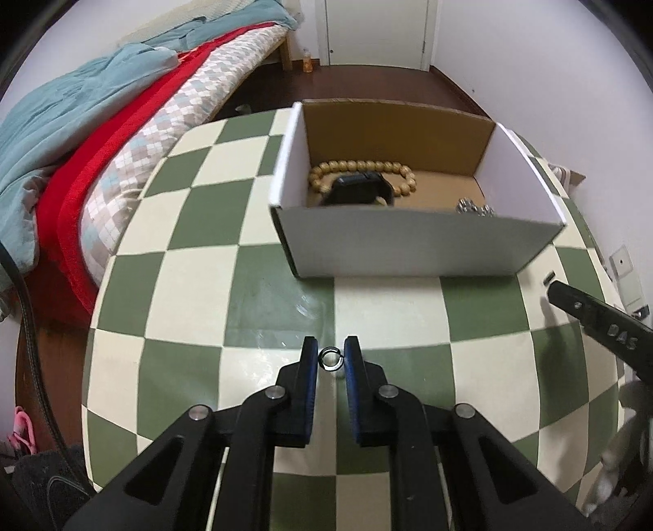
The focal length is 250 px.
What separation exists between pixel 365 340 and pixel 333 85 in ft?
5.675

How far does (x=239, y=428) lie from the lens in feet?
0.178

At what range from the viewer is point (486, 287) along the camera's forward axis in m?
0.165

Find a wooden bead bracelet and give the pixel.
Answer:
[359,168]

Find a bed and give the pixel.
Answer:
[135,119]

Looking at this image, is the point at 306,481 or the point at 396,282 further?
the point at 396,282

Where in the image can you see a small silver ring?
(331,358)

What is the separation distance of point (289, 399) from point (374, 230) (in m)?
0.090

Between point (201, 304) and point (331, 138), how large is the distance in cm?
17.4

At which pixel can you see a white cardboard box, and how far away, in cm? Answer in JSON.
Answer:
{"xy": [416, 245], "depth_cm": 13.7}

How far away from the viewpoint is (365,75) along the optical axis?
4.578 ft

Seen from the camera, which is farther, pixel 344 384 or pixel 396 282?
pixel 396 282

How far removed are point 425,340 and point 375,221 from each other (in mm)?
85

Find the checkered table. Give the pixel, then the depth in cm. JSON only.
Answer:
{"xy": [196, 262], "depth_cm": 18.6}

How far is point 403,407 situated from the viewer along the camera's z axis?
65mm

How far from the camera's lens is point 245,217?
0.204 meters

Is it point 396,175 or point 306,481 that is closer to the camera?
point 306,481

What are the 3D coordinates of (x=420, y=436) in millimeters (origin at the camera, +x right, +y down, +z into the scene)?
(24, 41, 52)

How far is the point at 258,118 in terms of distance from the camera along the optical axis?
288mm

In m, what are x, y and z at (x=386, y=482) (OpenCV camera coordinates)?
(0.035, 0.124, 0.112)

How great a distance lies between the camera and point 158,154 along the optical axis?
30.5cm

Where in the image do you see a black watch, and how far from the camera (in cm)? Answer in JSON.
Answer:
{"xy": [359, 189], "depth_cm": 17.8}

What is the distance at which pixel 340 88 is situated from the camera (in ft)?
4.161
